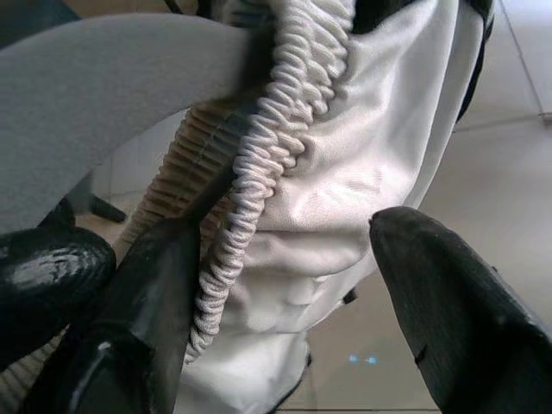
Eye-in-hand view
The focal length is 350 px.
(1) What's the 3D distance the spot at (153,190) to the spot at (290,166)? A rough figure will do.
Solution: 48mm
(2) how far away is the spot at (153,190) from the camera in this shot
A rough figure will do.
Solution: 118mm
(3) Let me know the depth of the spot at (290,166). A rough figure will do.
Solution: 102mm
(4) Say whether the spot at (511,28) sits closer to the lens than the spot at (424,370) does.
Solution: no
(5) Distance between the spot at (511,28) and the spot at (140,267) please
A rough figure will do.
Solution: 1111mm
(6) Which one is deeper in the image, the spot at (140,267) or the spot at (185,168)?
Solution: the spot at (185,168)
